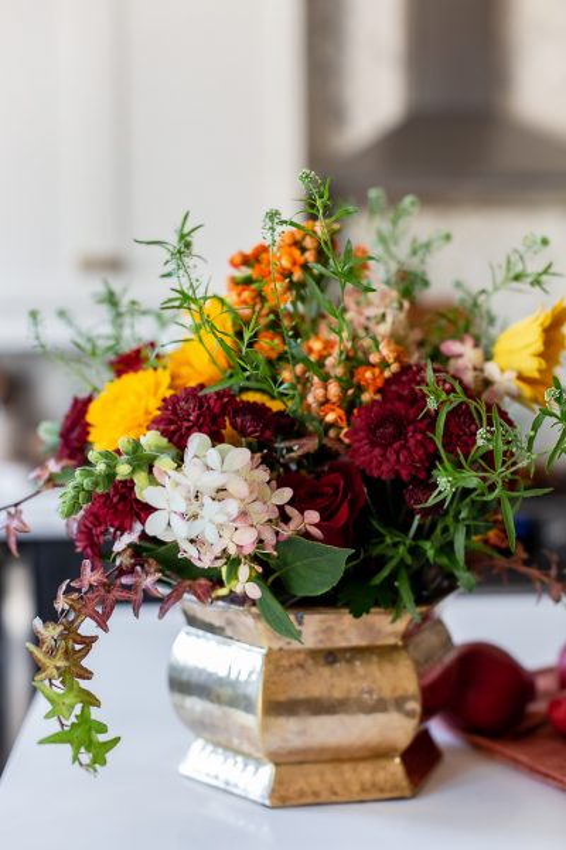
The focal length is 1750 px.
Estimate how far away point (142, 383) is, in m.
1.074
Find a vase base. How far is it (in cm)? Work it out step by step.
Location: (313, 774)
Endpoints: (180, 771), (426, 774)
Span in the image = √((426 − 180)² + (774 − 771)²) = 246 px
Physical span ≈ 15.5 cm
Depth = focal length × physical span ÷ span in the image = 1750 × 15.5 ÷ 246 = 110.3 cm
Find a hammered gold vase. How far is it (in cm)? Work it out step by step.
Location: (306, 704)
Endpoints: (173, 693), (419, 710)
Span in the image = √((419 − 173)² + (710 − 693)²) = 247 px
Physical span ≈ 15.4 cm
Depth = focal length × physical span ÷ span in the image = 1750 × 15.4 ÷ 247 = 109.1 cm
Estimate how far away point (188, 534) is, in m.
0.965
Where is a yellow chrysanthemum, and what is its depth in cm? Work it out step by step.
Location: (203, 352)
Endpoints: (177, 390), (227, 309)
Span in the image = √((227 − 177)² + (390 − 309)²) = 95 px
Physical span ≈ 5.9 cm
Depth = focal length × physical span ÷ span in the image = 1750 × 5.9 ÷ 95 = 108.7 cm
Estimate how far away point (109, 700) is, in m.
1.302
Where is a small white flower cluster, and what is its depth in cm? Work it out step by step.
Location: (221, 507)
Endpoints: (146, 488), (314, 531)
Span in the image = √((314 − 146)² + (531 − 488)²) = 173 px
Physical span ≈ 9.6 cm
Depth = focal length × physical span ÷ span in the image = 1750 × 9.6 ÷ 173 = 97.1 cm
